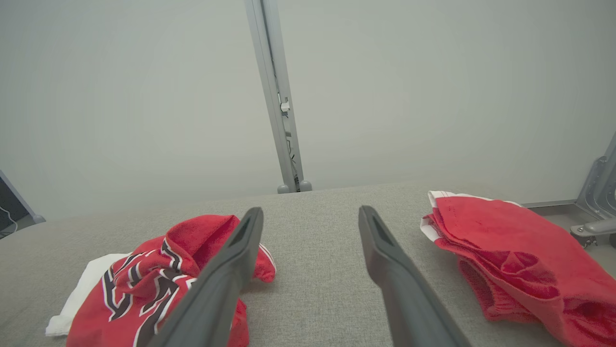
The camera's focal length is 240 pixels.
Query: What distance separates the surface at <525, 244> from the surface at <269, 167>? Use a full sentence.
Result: The 3D distance between the surface at <525, 244> and the surface at <269, 167> comes to 63.9 cm.
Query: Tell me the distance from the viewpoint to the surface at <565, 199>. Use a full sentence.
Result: Looking through the camera, the surface at <565, 199> is about 77.3 cm away.
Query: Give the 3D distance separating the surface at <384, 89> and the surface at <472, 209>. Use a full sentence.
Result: The estimated distance from the surface at <472, 209> to the surface at <384, 89> is 48.0 cm.
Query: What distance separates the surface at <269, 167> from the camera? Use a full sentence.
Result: The distance from the camera to the surface at <269, 167> is 75.0 cm.
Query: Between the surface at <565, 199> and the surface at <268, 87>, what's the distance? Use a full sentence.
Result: A straight line from the surface at <565, 199> to the surface at <268, 87> would be 104.5 cm long.
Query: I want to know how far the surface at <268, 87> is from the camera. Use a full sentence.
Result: From the viewpoint of this photo, the surface at <268, 87> is 63.7 cm away.
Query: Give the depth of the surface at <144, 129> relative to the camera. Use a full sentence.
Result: Judging by eye, the surface at <144, 129> is 69.6 cm from the camera.
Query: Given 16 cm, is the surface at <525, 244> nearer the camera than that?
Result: no
